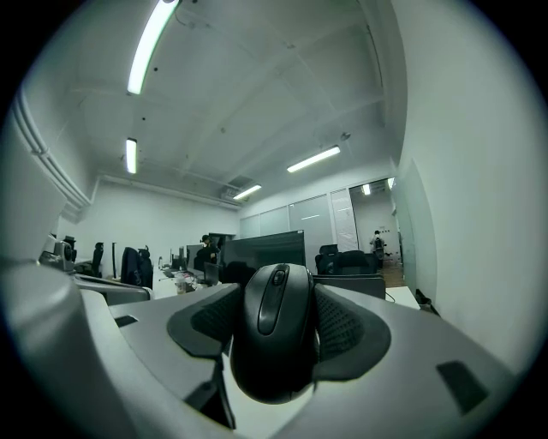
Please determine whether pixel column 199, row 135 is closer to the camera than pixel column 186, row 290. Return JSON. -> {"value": false}
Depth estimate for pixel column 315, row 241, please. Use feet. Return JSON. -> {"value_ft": 11.3}
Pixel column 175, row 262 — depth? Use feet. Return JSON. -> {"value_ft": 8.2}
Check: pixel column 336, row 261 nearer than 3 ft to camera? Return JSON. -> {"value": false}
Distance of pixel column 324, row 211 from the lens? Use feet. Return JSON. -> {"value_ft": 11.1}
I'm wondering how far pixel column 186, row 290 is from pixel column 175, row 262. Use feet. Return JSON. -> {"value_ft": 6.9}
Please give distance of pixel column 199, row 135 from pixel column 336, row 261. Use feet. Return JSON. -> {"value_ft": 12.5}
